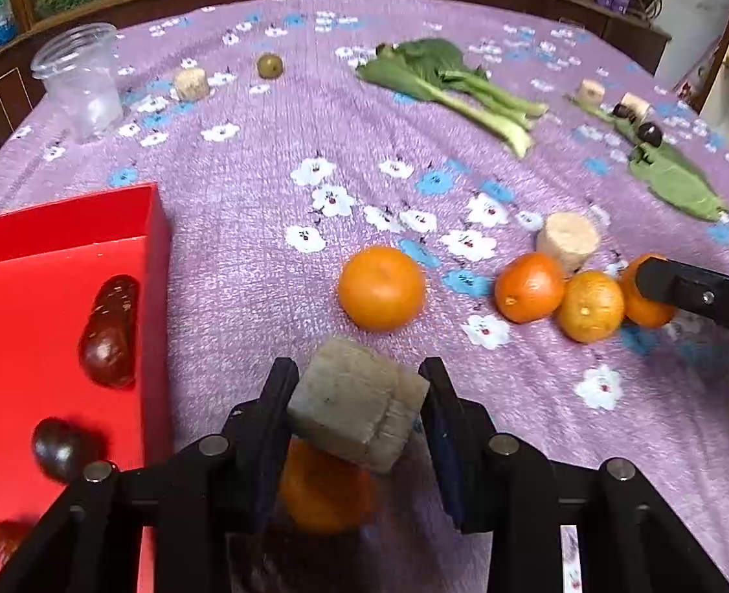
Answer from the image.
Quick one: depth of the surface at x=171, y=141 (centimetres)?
25.0
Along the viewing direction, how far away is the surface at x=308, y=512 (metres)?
0.108
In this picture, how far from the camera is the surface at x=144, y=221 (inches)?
7.2
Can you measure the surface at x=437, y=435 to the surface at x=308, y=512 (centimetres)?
4.9
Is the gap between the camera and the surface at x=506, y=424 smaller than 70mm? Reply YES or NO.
NO
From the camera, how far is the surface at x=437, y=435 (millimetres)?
93
